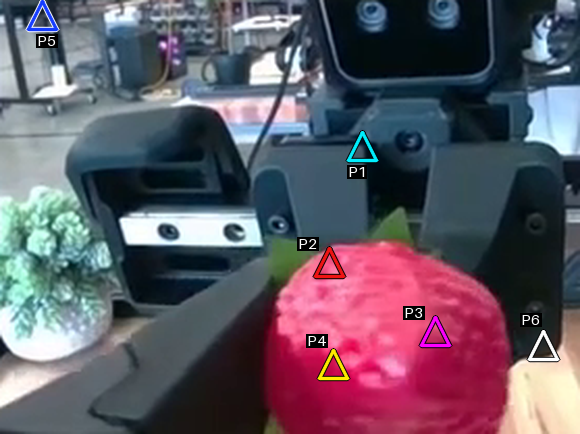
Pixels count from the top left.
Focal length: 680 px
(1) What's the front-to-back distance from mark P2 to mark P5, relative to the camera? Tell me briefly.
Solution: The gap is 548.4 cm.
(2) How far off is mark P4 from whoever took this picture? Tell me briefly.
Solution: About 9.1 cm from the camera.
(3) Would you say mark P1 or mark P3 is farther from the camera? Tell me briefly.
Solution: Farther: mark P1
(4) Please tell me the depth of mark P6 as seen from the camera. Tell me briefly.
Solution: It's roughly 16.2 cm from the lens.
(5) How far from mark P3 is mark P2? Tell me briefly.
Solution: It's about 1.9 cm.
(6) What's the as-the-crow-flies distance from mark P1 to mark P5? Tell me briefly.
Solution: That's roughly 598.2 cm.
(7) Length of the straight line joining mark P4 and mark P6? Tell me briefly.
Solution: I'd say 9.2 cm.
